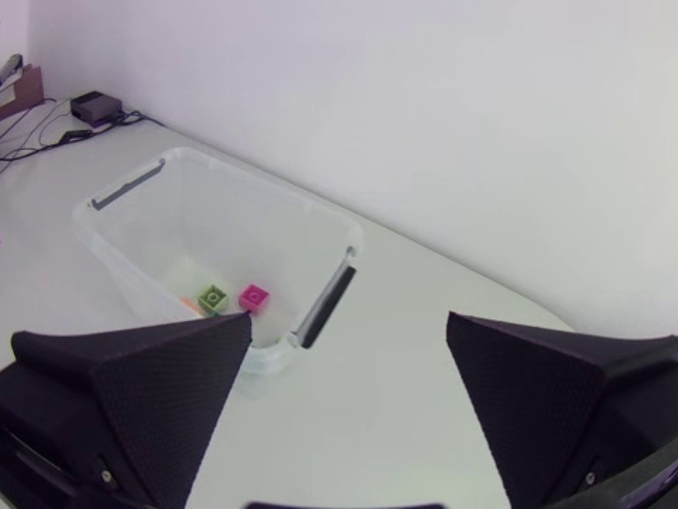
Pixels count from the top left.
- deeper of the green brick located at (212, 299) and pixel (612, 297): Pixel (612, 297)
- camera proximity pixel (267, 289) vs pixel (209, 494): Pixel (209, 494)
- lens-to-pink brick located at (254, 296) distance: 42.7 centimeters
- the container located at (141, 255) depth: 38.4 centimeters
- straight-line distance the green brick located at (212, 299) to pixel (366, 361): 22.4 centimeters
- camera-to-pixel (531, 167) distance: 45.1 centimeters
